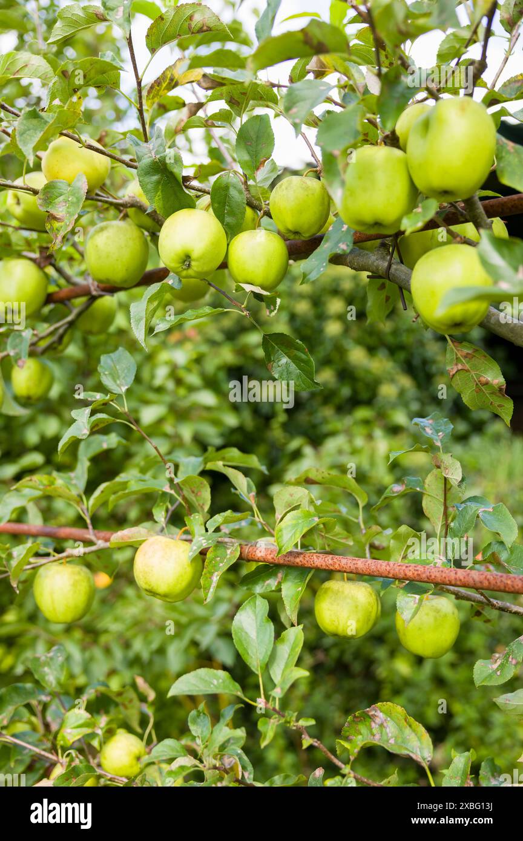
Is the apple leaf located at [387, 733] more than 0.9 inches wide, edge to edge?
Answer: yes
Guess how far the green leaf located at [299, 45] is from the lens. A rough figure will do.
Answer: 28 inches
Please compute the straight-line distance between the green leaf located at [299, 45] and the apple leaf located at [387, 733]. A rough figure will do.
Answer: 26 inches
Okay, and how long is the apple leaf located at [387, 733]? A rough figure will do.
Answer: 4 inches
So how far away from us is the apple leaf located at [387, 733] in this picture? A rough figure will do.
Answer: 39 inches
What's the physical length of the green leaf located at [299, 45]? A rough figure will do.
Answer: 3 inches
